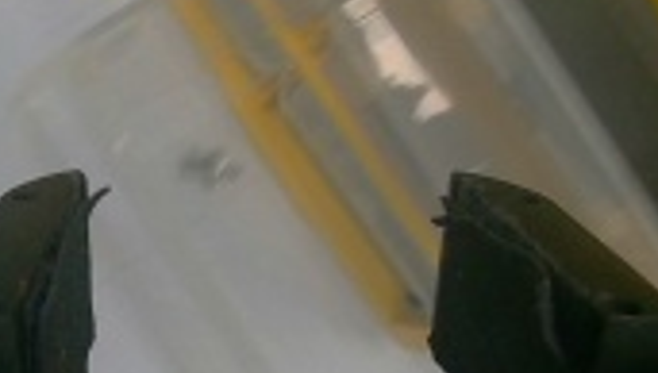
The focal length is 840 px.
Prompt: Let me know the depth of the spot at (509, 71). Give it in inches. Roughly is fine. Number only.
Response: 6

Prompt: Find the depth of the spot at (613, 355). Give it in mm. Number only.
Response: 79

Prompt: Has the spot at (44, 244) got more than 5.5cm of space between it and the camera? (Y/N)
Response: Y.

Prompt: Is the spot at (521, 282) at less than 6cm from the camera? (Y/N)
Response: N.

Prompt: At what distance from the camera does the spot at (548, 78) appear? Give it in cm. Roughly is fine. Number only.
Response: 15

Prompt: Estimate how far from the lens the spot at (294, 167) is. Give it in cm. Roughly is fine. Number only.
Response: 42

